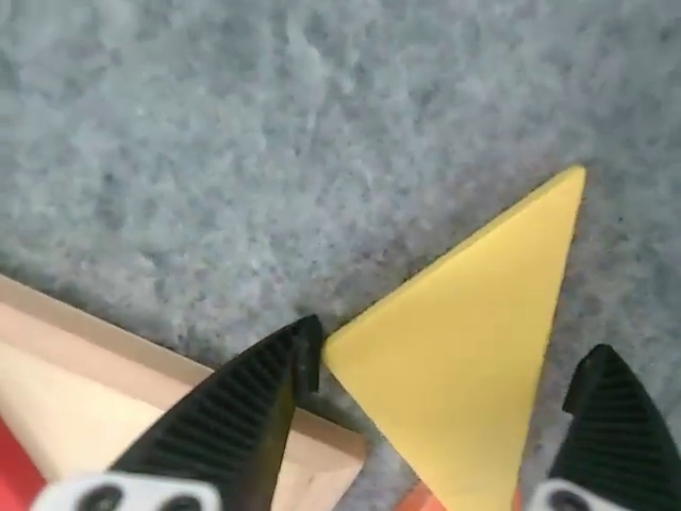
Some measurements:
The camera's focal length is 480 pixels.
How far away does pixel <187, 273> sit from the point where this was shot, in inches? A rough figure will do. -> Approx. 4 in
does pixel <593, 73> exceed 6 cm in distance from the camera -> Yes
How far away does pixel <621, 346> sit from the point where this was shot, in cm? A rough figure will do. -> Approx. 12 cm
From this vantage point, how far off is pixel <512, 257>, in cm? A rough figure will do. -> Approx. 10 cm
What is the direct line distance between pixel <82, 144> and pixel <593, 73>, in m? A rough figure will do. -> Approx. 0.10 m
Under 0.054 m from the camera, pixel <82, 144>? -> No
